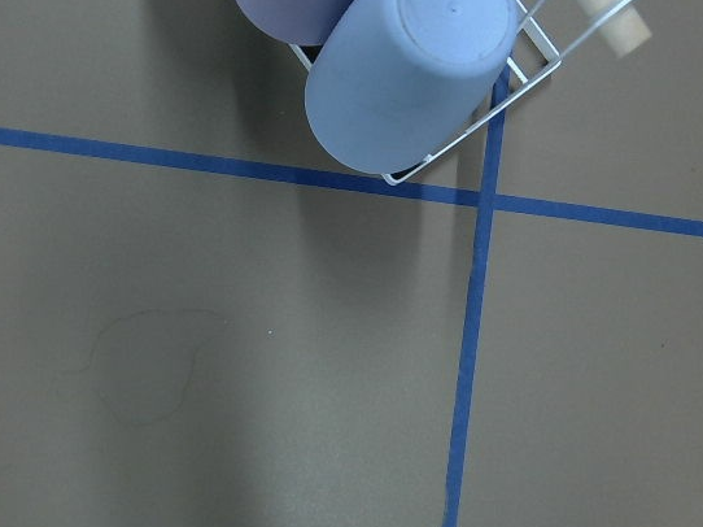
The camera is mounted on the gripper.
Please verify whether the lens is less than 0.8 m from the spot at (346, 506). Yes
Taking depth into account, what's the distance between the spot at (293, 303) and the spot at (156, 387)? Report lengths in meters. Somewhere around 0.097 m.
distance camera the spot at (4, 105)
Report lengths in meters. Around 0.351 m.
